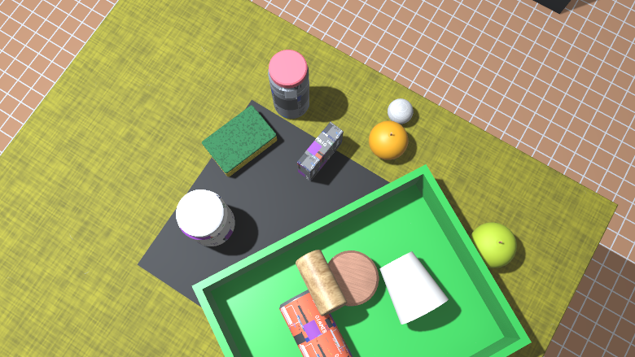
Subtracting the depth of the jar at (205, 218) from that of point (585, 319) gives nine hundred sixty-one millimetres.
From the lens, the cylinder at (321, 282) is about eight hundred twenty-nine millimetres away.
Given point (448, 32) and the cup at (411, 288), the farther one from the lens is point (448, 32).
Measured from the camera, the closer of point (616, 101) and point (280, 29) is point (280, 29).
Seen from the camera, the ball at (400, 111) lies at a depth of nine hundred forty-six millimetres.
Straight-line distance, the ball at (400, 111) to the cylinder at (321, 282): three hundred fifteen millimetres.
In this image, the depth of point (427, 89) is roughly one thousand nine hundred sixty-seven millimetres.
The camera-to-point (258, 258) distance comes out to eight hundred fifty-five millimetres.
